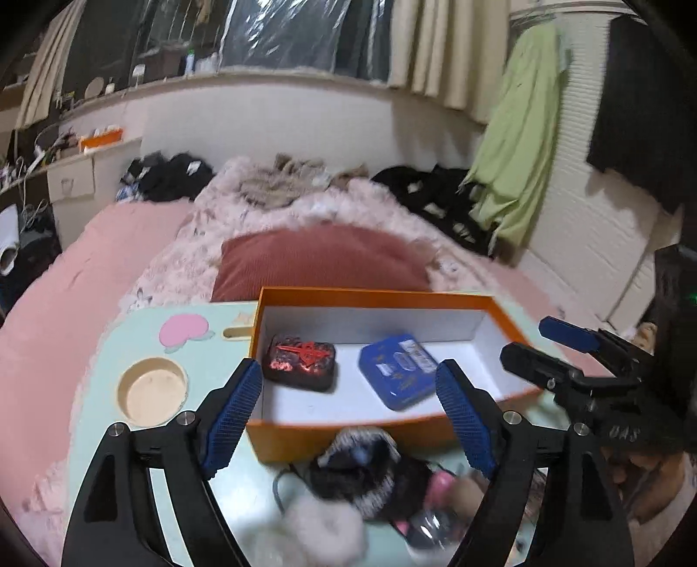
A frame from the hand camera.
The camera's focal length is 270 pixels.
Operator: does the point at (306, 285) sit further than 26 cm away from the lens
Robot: yes
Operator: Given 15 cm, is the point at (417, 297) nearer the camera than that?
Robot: no
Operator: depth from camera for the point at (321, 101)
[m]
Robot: 1.021 m
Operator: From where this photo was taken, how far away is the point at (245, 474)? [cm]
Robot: 14.7 cm
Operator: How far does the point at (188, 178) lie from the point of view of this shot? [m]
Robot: 0.929 m
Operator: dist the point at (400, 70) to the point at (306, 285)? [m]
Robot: 1.095 m
